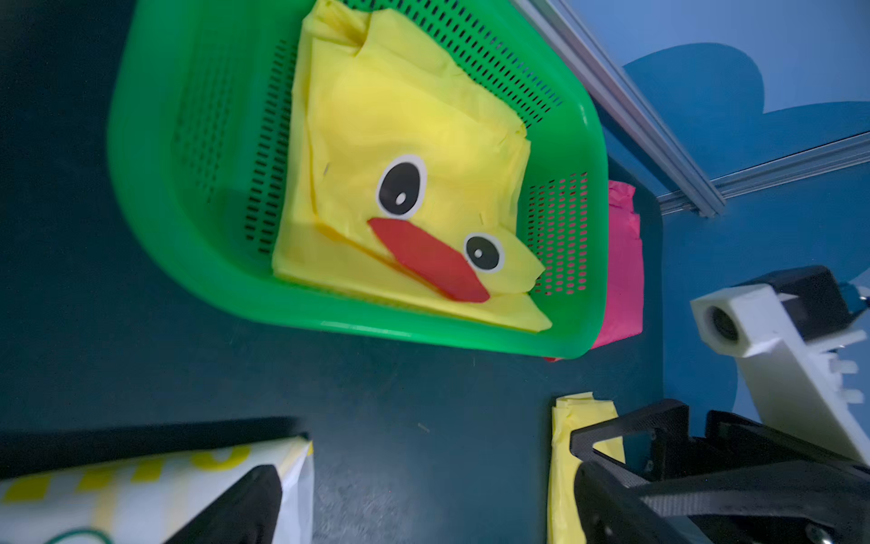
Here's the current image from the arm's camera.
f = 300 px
The lateral move that lines the hand up with the yellow cloth at 578,410 is 20.7 cm to the right.
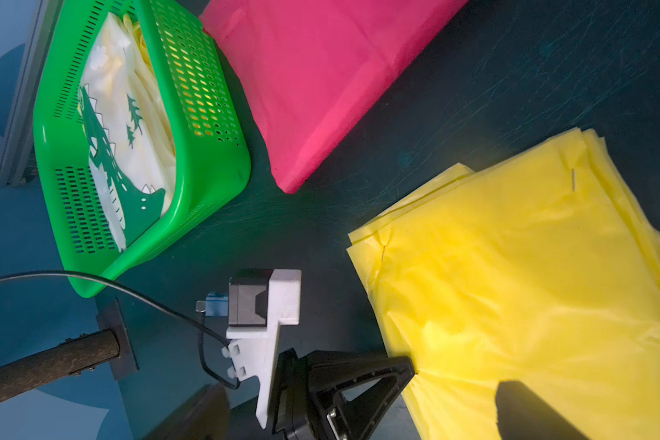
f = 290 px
The lateral move that lines the hand up with the yellow cloth at 522,275 is 11.5 cm to the right.
